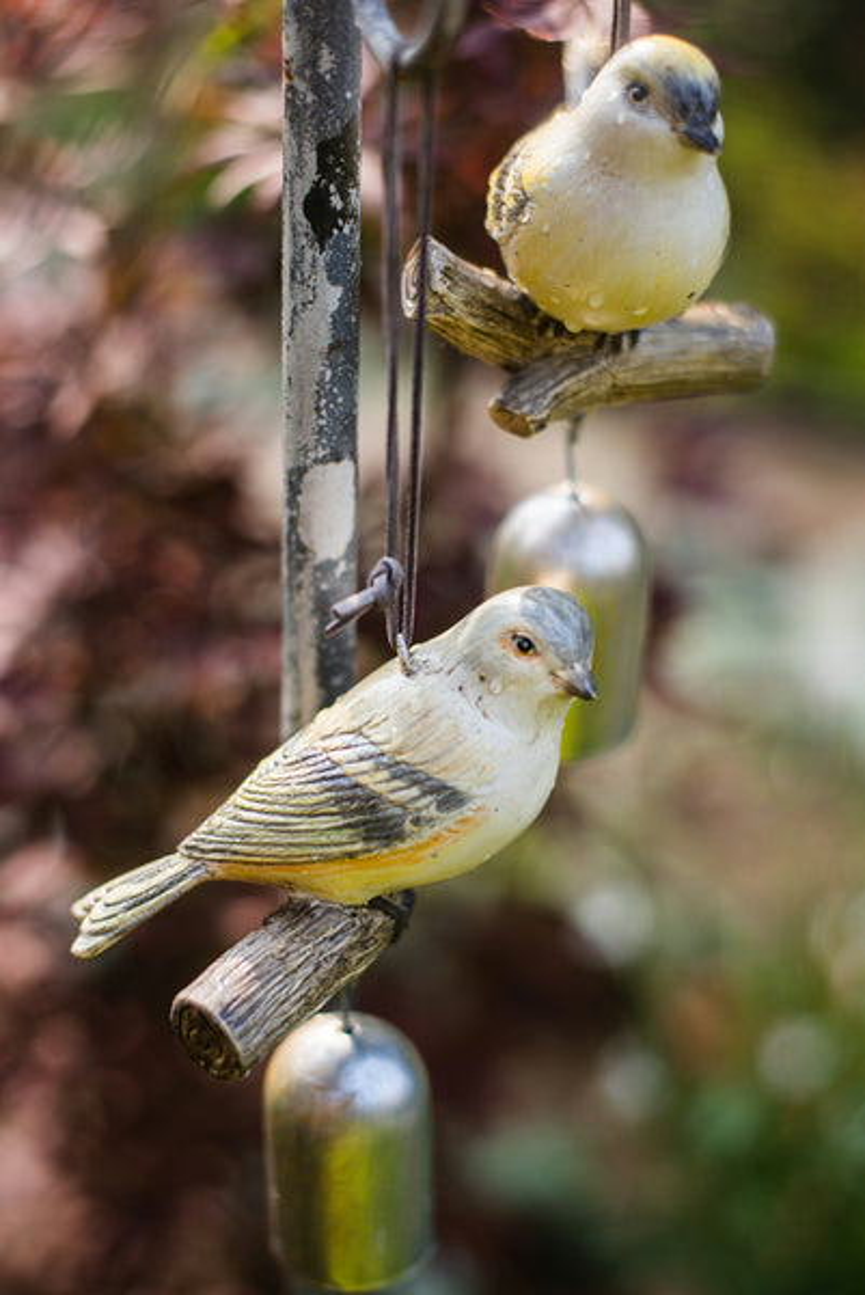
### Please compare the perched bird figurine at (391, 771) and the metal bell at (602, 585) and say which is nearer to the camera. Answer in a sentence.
In this photo, of the perched bird figurine at (391, 771) and the metal bell at (602, 585), the one closer to the camera is the perched bird figurine.

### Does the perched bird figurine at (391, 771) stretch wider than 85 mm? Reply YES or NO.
NO

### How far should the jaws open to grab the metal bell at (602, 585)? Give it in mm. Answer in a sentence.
To grasp the metal bell at (602, 585), the gripper must open about 38 mm.

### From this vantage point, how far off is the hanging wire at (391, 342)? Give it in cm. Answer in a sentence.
The hanging wire at (391, 342) lies at roughly 34.8 cm from the camera.

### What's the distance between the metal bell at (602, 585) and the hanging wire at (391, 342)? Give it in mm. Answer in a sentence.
The real-world distance between the metal bell at (602, 585) and the hanging wire at (391, 342) is approximately 125 mm.

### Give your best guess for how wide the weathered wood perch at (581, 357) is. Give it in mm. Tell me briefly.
The weathered wood perch at (581, 357) measures 18 mm across.

